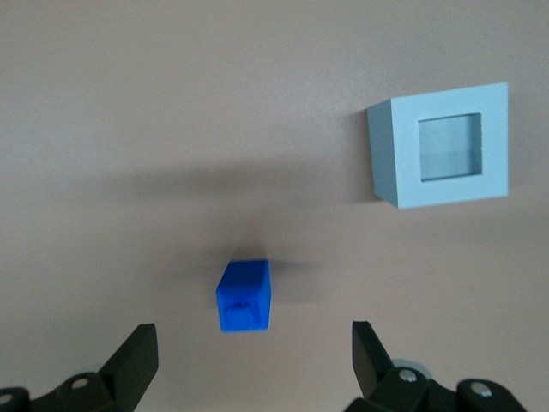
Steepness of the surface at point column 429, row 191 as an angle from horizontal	1°
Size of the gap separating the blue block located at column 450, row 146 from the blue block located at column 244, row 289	13.1cm
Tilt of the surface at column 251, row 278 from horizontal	90°
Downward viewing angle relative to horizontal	79°
